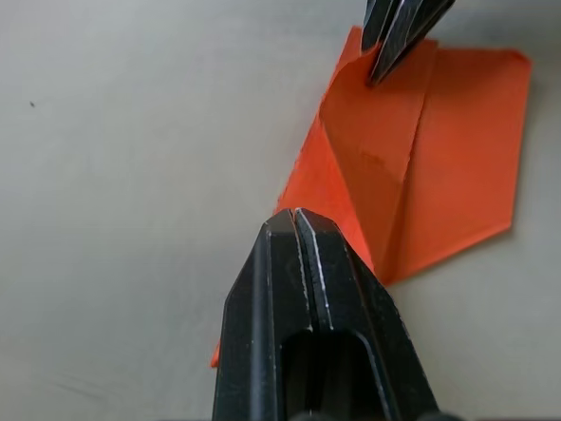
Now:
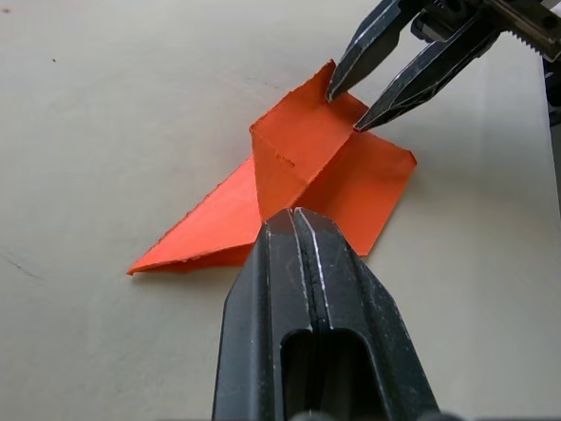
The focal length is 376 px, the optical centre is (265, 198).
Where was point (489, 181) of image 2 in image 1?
out of view
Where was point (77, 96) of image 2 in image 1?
[64, 124]
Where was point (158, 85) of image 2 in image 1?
[158, 70]
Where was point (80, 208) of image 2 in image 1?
[115, 280]
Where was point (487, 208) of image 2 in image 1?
out of view
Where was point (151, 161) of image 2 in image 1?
[183, 177]
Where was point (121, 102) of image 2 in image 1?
[120, 110]
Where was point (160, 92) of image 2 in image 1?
[163, 79]
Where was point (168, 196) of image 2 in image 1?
[221, 220]
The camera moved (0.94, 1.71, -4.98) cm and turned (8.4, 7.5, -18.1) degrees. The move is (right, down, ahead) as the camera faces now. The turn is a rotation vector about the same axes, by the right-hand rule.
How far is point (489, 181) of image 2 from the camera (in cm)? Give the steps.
Same point in image 1: out of view, so can't triangulate
Depth ≈ 20.9 cm
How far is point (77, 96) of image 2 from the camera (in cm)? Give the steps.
Same point in image 1: (64, 124)
Lens distortion: small
Without the rotation = (64, 124) rotated by (-8.4, -7.5, 18.1) degrees = (31, 107)
Shift in x = 31 - 77 = -46 px
Pixels from centre = 31 - 265 = -234 px
Depth = (focal length × move right - pixels from centre × move ahead) / shift = (376 × 0.94 - (-234) × (-4.98)) / (-46) = (353.44 - 1165.32) / (-46) = -811.88 / (-46) = 17.6 cm
